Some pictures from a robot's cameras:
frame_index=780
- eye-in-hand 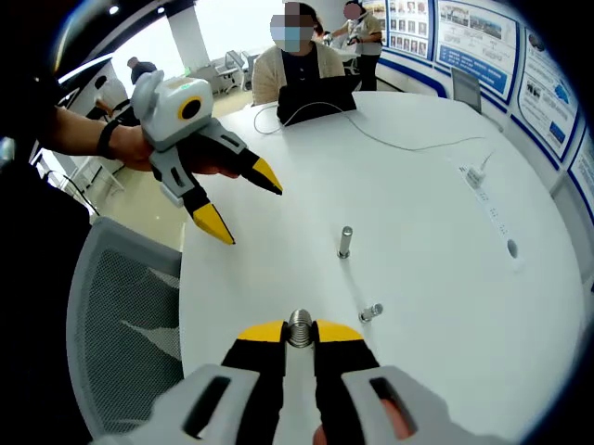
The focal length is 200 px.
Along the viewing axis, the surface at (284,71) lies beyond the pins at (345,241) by 0.427 m.
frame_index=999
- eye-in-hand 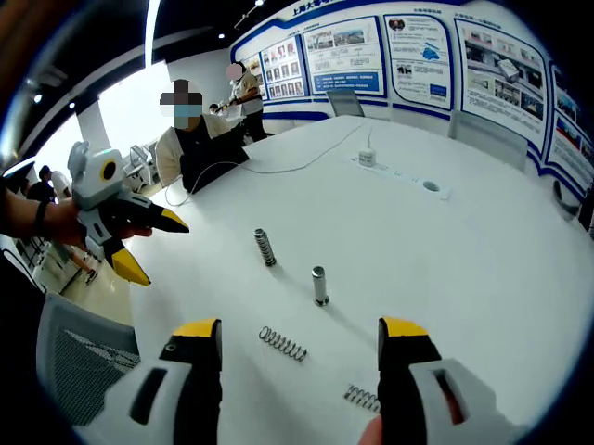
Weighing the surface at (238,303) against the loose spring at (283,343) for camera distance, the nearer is the loose spring at (283,343).
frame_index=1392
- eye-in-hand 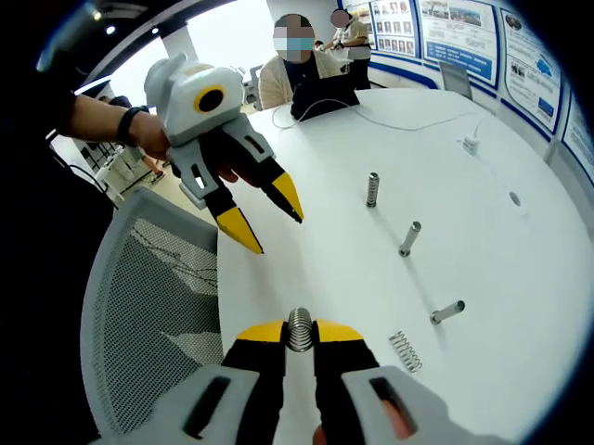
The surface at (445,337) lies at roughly 0.152 m from the camera.
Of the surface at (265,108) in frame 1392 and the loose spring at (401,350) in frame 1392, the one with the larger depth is the surface at (265,108) in frame 1392.
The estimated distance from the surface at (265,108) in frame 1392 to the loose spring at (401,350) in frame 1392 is 1.028 m.
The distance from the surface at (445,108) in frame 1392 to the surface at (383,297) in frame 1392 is 0.732 m.
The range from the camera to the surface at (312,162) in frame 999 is 0.493 m.
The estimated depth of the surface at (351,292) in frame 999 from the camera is 0.210 m.
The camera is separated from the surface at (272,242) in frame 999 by 0.291 m.
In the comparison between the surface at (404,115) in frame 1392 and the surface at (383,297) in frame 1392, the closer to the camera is the surface at (383,297) in frame 1392.
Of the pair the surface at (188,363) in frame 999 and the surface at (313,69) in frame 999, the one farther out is the surface at (313,69) in frame 999.
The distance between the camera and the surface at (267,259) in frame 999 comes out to 0.248 m.
